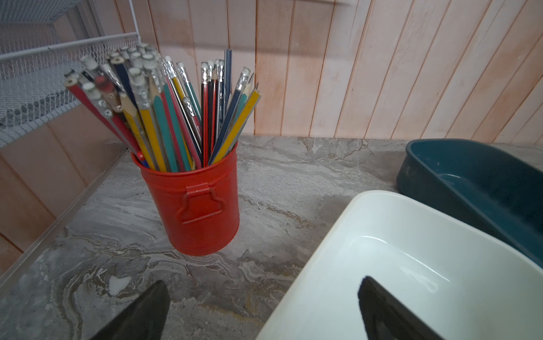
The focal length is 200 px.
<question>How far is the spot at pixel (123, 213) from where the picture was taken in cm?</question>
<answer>~25.3 cm</answer>
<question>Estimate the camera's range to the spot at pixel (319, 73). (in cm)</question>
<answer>~42.5 cm</answer>
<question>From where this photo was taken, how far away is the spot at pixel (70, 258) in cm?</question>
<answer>~20.3 cm</answer>
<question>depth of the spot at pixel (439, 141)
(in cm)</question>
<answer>~33.4 cm</answer>
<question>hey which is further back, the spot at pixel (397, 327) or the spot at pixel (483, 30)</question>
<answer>the spot at pixel (483, 30)</answer>
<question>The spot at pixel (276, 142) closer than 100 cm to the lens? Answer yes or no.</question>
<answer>yes</answer>
